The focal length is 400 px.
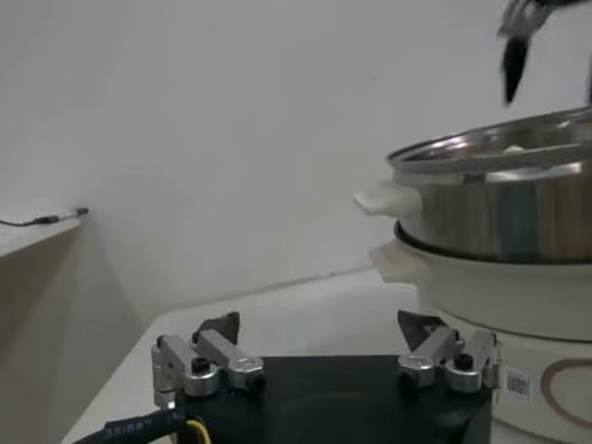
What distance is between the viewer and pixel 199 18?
0.64 m

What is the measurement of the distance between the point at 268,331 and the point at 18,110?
56.8 centimetres

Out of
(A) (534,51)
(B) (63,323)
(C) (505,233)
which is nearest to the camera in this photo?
(C) (505,233)

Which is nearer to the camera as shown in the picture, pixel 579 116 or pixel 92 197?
pixel 579 116

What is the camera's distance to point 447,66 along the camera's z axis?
2.142 ft

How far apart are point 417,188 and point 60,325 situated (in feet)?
2.46

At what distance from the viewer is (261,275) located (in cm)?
73.9

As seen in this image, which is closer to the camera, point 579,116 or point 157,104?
point 579,116

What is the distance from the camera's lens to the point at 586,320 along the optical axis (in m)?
0.24

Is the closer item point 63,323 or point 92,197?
point 92,197

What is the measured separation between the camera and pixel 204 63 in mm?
658

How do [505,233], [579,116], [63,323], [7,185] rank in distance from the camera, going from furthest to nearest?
[63,323], [7,185], [579,116], [505,233]

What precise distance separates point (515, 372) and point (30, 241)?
637 mm

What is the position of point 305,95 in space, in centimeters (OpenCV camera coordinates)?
(1.6, -21.1, 66.7)

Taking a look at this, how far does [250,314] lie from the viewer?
0.65 meters

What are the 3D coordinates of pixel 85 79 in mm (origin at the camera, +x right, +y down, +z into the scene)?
(-355, -240, 667)

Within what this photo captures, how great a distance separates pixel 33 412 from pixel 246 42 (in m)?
0.84

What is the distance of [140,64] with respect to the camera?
2.167 ft

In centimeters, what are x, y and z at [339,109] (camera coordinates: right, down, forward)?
(7.3, -19.0, 67.1)

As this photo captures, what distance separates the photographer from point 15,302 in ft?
2.48

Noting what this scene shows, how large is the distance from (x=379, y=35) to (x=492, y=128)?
0.909 ft

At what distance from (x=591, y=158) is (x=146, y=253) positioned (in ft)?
2.25

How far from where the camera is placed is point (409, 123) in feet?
2.21
